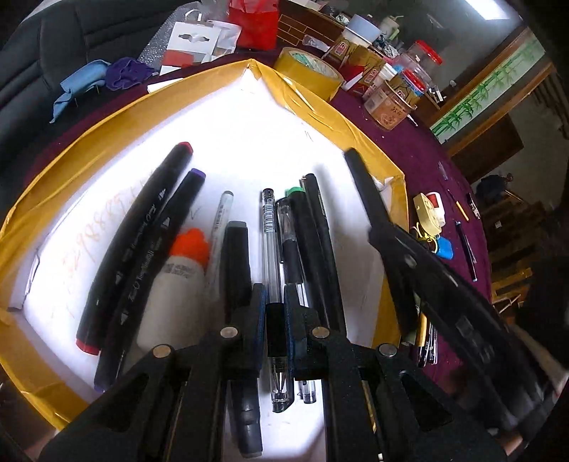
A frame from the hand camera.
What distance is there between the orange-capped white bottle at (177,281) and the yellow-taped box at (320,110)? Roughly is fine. 22 cm.
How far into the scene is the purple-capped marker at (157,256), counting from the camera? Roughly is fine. 10 cm.
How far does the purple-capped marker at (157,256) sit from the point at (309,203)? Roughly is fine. 12 cm.
